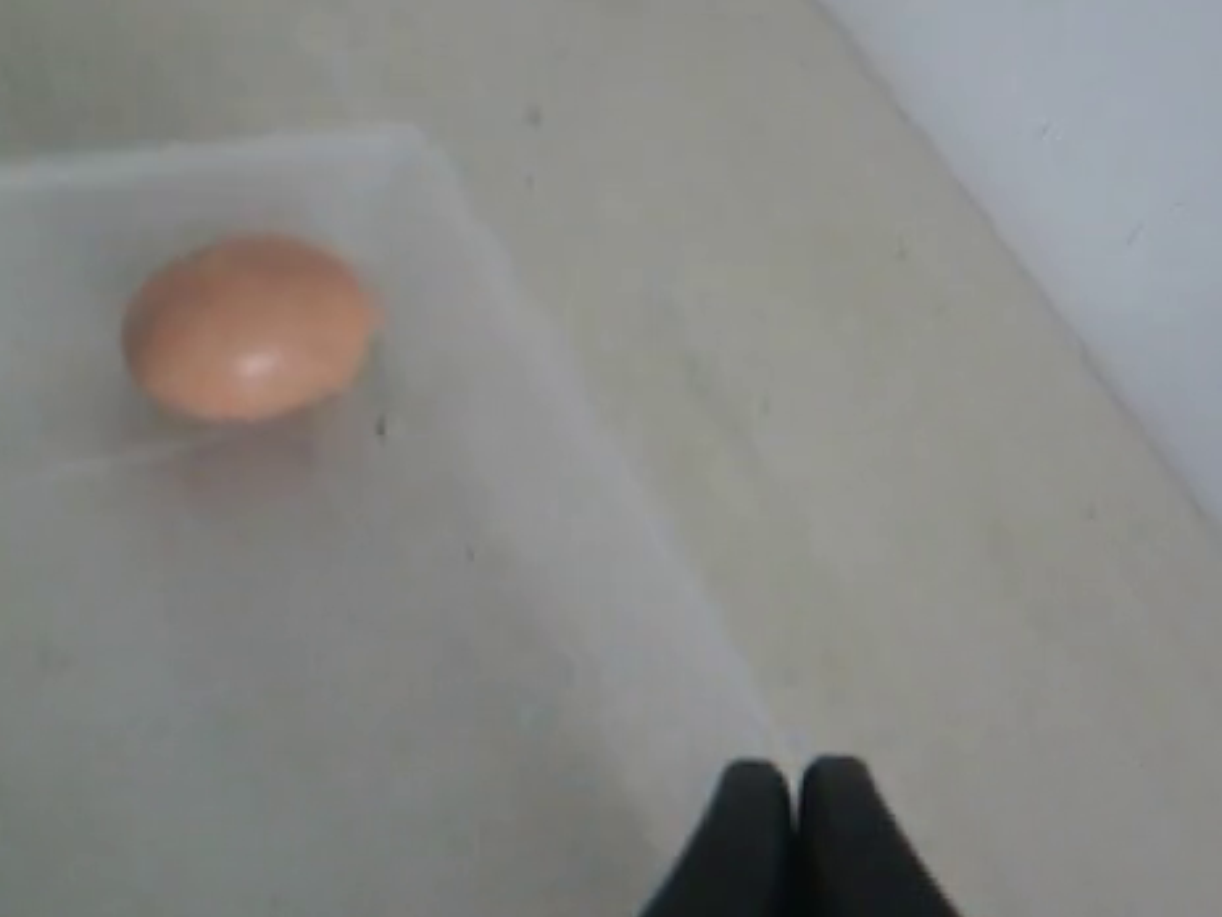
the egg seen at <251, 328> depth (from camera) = 29.7 centimetres
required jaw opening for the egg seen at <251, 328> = 5.8 centimetres
